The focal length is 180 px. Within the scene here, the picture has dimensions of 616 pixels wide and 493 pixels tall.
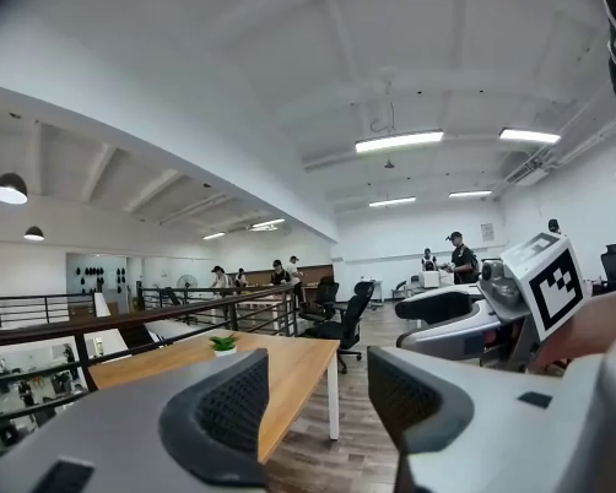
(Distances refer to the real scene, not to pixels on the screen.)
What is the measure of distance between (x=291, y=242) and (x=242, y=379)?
6271mm

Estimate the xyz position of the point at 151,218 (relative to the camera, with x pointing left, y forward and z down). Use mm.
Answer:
(5123, 5108, -978)

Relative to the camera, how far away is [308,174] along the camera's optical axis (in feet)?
13.390

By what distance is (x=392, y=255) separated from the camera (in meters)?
5.375

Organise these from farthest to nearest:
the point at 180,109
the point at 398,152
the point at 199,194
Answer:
the point at 199,194, the point at 398,152, the point at 180,109

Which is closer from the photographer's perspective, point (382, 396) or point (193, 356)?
point (382, 396)

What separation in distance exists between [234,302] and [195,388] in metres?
1.847

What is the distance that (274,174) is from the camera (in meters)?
2.676

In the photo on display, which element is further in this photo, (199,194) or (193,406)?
(199,194)

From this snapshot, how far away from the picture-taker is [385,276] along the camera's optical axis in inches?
212.93

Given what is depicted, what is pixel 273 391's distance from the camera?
1.777 ft

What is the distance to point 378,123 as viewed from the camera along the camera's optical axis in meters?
2.701

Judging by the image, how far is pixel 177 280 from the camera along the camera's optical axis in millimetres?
5654

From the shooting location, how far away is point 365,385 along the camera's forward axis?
1487 millimetres

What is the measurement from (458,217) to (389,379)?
6.691 m

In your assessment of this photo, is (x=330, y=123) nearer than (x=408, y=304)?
No

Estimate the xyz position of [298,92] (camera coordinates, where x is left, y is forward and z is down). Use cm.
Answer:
(15.1, 216.9, -212.5)

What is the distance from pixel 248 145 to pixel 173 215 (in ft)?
15.518

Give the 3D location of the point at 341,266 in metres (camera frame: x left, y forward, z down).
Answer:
(-1.092, 5.882, 0.653)

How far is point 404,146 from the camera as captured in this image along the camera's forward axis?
3.135 metres

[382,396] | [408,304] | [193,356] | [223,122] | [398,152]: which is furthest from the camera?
[398,152]

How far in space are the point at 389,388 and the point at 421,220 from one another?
6229 mm

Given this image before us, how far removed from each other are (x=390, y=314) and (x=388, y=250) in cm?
212.1
